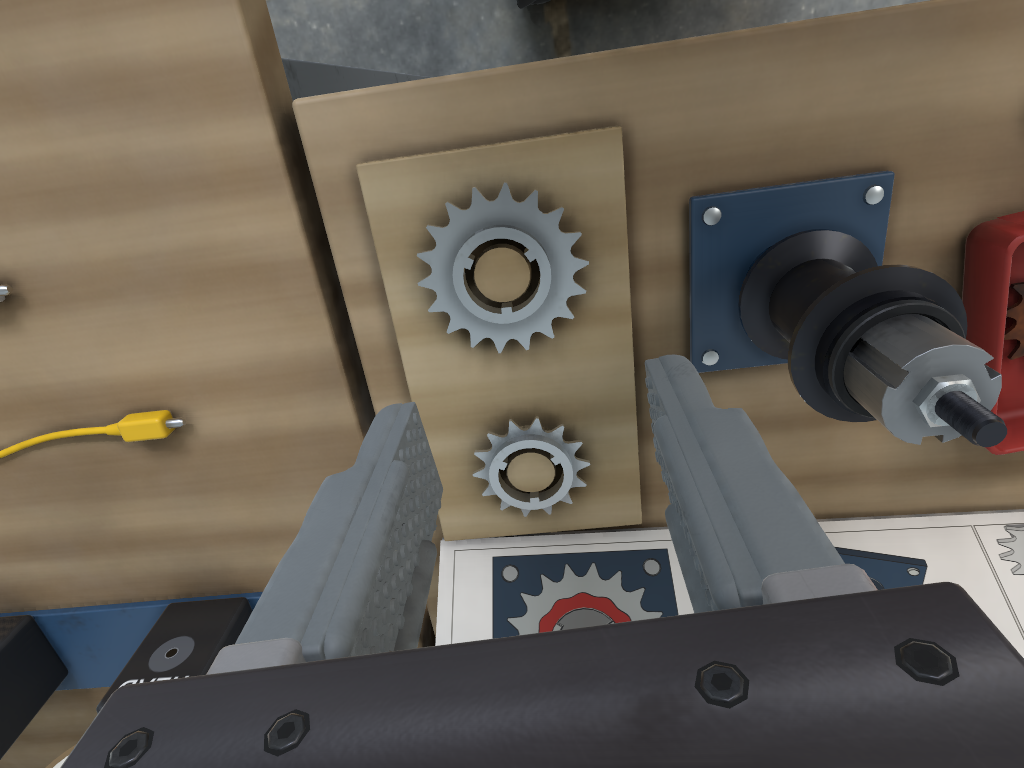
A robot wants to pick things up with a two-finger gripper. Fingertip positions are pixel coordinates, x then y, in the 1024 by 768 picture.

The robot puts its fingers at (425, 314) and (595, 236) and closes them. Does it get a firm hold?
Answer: Yes

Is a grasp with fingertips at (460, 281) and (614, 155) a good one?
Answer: No

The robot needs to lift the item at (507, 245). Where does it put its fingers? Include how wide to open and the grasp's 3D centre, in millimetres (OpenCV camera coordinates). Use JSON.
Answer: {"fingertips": [[408, 254], [596, 278]], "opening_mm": 90, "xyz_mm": [-4, -56, 284]}

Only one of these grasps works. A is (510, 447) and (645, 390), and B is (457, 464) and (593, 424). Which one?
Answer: B

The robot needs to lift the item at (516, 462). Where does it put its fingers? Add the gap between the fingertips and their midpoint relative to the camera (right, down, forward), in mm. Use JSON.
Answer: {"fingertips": [[454, 454], [605, 452]], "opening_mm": 84, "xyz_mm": [10, 38, 330]}

